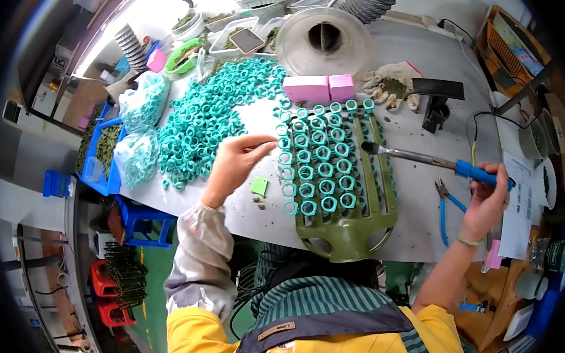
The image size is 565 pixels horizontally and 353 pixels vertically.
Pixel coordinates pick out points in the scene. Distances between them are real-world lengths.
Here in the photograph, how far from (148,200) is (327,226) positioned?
1.957 feet

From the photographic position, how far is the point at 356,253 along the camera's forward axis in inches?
11.83

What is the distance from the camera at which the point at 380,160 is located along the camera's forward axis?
35.5cm

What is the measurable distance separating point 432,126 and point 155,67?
1.20 metres

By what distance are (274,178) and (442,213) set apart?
41.0cm

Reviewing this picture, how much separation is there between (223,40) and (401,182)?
85.6 centimetres

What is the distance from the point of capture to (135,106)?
52.3cm

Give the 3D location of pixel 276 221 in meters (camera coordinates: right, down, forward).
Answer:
(-0.013, 0.103, 0.433)

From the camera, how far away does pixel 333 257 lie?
1.082 feet

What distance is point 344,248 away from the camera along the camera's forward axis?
31.9cm

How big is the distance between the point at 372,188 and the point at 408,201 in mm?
113

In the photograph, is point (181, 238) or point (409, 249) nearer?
point (181, 238)

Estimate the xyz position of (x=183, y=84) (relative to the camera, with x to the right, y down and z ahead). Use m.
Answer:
(-0.401, -0.376, 0.651)

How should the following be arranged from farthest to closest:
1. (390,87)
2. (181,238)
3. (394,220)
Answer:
(390,87) → (394,220) → (181,238)

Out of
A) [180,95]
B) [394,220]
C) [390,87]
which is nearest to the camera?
[394,220]

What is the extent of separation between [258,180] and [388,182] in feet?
0.96

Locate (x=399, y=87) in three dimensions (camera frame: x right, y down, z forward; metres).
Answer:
(0.312, -0.244, 0.414)

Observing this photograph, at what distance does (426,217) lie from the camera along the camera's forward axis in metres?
0.34

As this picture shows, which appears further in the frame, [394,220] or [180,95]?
[180,95]

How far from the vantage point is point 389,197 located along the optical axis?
332mm

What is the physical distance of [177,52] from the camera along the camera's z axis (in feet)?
2.20

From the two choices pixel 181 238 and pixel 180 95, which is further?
pixel 180 95

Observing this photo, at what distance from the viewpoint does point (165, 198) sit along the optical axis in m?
0.55
